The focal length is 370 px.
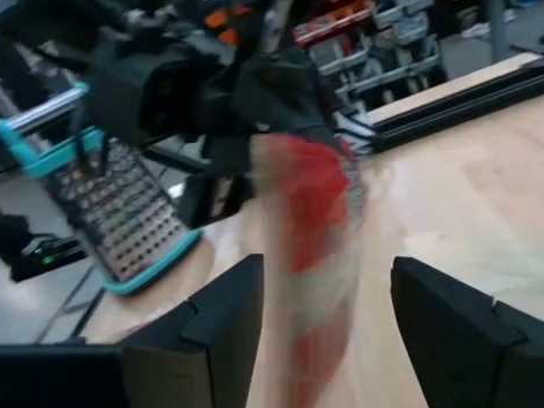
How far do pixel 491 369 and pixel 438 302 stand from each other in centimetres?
1.8

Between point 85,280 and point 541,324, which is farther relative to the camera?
point 85,280

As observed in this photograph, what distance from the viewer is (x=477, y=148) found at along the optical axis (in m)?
0.459

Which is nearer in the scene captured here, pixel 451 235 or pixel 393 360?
pixel 393 360

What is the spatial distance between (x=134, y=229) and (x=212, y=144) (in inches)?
12.14

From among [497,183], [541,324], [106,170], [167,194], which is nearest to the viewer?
[541,324]

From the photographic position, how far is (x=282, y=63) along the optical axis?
0.213m

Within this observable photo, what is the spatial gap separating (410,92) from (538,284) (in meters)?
2.142

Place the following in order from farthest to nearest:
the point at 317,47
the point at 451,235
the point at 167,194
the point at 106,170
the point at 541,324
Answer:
the point at 317,47
the point at 167,194
the point at 106,170
the point at 451,235
the point at 541,324

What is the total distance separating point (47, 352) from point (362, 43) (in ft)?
7.564

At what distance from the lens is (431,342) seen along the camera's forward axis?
0.260ft

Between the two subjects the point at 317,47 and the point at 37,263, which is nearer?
the point at 37,263

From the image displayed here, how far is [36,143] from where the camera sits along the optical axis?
1.489 ft

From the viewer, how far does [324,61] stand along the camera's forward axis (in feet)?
7.084

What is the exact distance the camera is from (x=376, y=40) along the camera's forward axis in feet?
6.782

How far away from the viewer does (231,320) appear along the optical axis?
2.76 inches

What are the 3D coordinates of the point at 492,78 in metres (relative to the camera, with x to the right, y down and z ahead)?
(0.344, -0.195, 0.560)

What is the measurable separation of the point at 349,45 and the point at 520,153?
6.197 ft

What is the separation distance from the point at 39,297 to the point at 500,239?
3231 mm

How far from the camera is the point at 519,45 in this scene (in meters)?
2.676

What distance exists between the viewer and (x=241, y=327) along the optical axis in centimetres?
7.8

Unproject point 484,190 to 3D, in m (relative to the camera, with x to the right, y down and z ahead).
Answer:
(0.230, -0.014, 0.388)

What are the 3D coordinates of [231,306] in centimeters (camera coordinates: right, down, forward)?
(-0.8, 2.0, 7.2)
